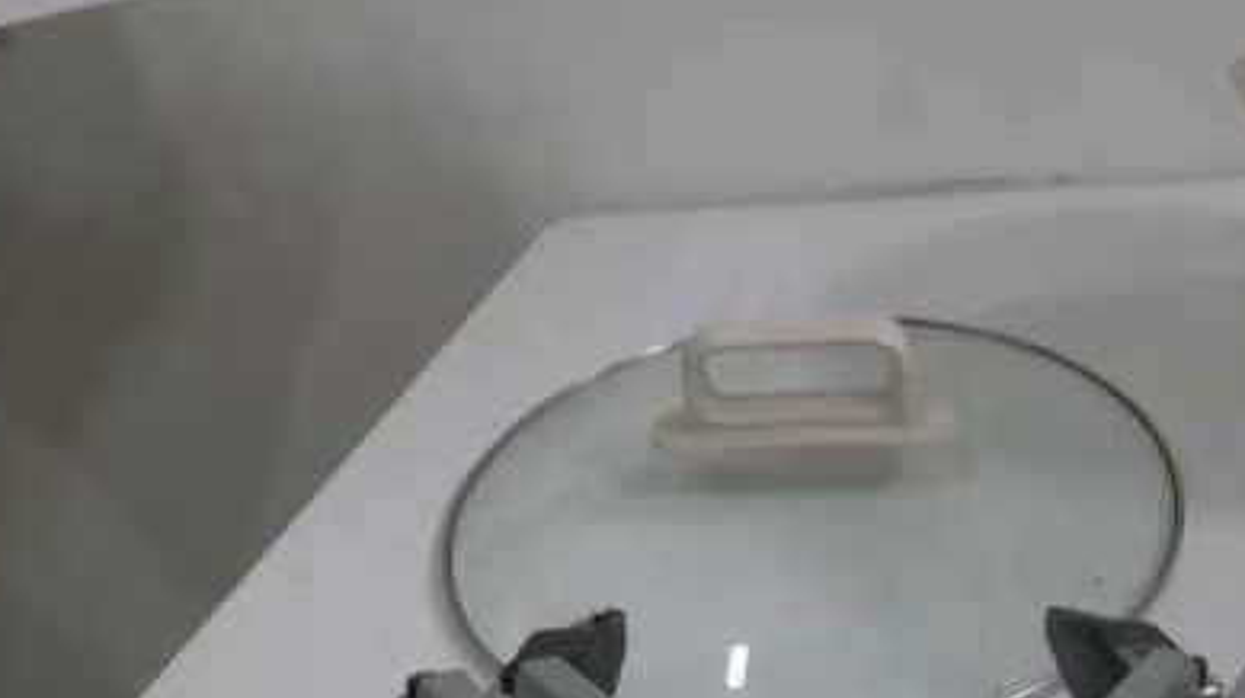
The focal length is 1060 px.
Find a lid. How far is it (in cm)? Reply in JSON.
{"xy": [833, 494], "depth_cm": 40.9}
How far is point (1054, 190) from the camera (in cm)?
70.3
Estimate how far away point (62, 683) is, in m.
1.045
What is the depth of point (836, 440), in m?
0.396
